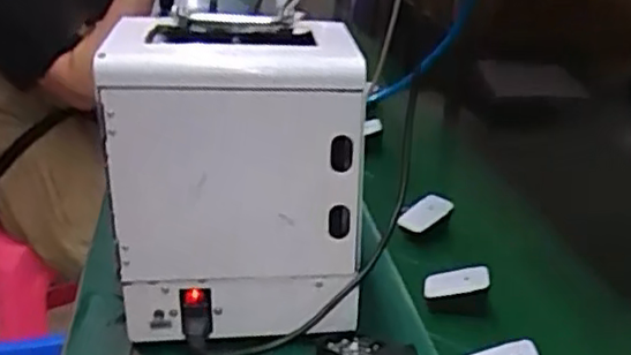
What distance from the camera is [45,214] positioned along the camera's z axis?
1417mm

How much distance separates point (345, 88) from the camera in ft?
1.99

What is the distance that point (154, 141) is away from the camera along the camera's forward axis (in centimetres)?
62.2

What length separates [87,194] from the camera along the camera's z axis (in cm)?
135.4

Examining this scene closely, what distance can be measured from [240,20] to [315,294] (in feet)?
0.87

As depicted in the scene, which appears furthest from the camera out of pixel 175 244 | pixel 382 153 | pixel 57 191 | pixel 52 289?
pixel 52 289

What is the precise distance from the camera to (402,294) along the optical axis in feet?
2.44

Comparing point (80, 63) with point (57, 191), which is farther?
point (57, 191)

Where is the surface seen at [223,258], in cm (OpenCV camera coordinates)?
(-8.1, 7.3, 67.0)

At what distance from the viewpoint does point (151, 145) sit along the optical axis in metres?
0.62

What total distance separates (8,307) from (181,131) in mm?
1152

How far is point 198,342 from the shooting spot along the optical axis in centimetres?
68.7

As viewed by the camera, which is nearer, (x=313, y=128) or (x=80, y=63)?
(x=313, y=128)

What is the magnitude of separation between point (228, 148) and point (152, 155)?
0.201 feet

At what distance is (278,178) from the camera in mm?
644

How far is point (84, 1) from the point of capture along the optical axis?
4.857 feet

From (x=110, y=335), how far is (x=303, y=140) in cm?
27.8

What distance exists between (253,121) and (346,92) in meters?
0.08

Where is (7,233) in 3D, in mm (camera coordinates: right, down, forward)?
(-614, 116, 1569)

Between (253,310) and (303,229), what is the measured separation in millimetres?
93

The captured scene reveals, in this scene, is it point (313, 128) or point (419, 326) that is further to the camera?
point (419, 326)

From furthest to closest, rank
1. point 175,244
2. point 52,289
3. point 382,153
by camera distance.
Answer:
point 52,289 > point 382,153 > point 175,244

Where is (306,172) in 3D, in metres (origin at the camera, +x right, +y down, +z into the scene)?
(-0.007, -0.004, 0.643)
